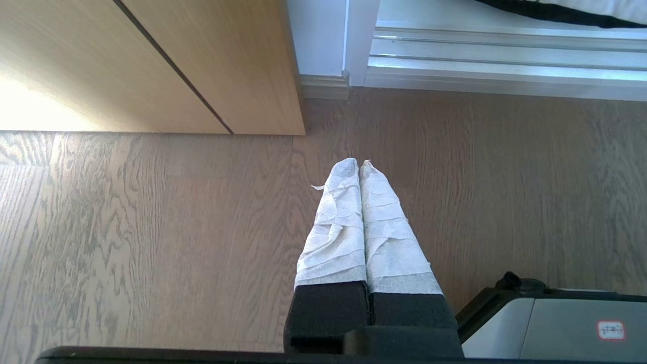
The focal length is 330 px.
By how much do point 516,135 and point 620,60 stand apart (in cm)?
24.4

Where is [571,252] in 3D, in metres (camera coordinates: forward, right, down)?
(0.675, 0.518, 0.139)

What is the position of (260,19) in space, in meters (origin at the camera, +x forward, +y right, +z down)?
(0.348, -0.067, -0.177)

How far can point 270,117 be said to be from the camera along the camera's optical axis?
616 mm

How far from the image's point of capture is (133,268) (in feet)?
2.243

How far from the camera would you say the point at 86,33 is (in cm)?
37.9

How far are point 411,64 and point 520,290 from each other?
0.470m

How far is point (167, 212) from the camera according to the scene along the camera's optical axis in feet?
2.291

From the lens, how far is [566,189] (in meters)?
0.697

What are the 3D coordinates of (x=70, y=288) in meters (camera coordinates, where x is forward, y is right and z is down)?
(0.684, -0.532, 0.217)

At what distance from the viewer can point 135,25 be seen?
1.184 feet

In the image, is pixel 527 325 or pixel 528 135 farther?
pixel 528 135

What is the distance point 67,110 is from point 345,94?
1.780 feet

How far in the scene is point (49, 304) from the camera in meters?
0.680

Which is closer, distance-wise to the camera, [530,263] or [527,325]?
[527,325]

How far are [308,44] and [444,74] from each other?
0.999ft

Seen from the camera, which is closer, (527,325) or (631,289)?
(527,325)

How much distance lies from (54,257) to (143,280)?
204 millimetres

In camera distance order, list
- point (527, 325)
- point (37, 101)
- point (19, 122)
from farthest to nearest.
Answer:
point (19, 122)
point (37, 101)
point (527, 325)

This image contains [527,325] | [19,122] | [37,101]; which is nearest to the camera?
[527,325]

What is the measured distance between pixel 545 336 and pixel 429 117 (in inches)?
18.72

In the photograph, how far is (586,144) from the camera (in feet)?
2.341

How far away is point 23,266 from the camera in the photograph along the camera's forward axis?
2.274ft
